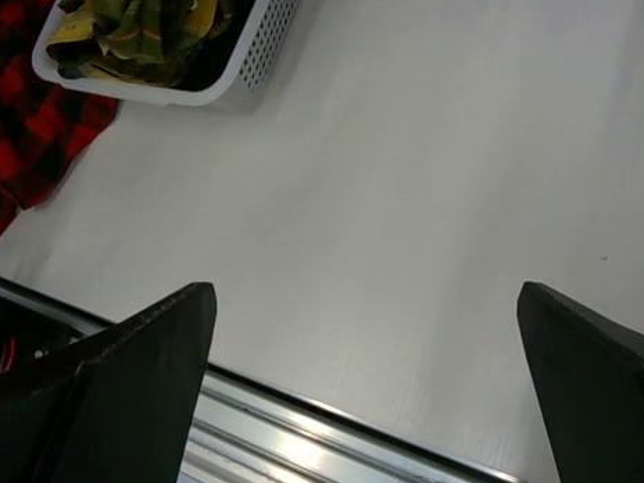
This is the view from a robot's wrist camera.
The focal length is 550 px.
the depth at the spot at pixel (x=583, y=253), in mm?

I'd estimate 437mm.

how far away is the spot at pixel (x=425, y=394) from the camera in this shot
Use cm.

I'd say 45.8cm.

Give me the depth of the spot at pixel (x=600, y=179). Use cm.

That's 44.6cm.

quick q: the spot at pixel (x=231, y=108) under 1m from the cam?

yes

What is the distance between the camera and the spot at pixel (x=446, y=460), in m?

Close to 0.441m.

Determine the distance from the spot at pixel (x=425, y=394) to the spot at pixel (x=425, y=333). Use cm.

I'd say 5.1cm.

